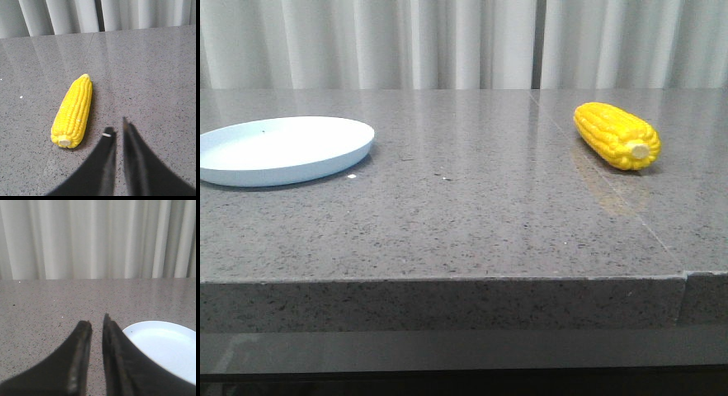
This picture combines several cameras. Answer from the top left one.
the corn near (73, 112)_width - 5 centimeters.
